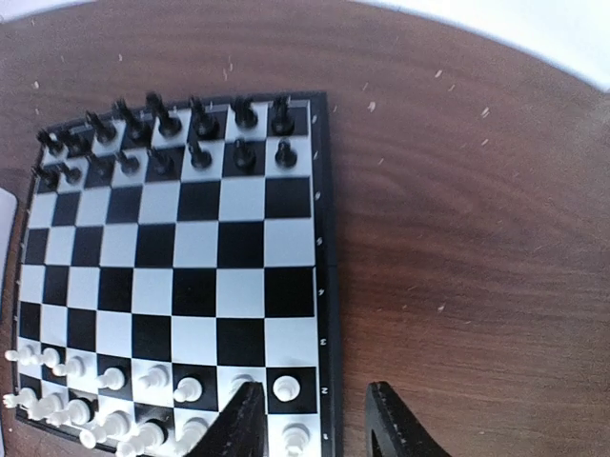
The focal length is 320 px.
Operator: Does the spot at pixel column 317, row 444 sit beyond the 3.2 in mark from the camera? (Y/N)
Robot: Y.
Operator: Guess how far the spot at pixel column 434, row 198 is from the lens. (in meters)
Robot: ~0.238 m.
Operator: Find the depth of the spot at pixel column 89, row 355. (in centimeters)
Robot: ~18.5 cm.
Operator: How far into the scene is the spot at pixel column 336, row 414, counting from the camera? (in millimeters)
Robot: ~180 mm.
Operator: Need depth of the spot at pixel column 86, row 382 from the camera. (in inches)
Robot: ~7.0 in.
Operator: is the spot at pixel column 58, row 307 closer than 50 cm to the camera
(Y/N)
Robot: Y.
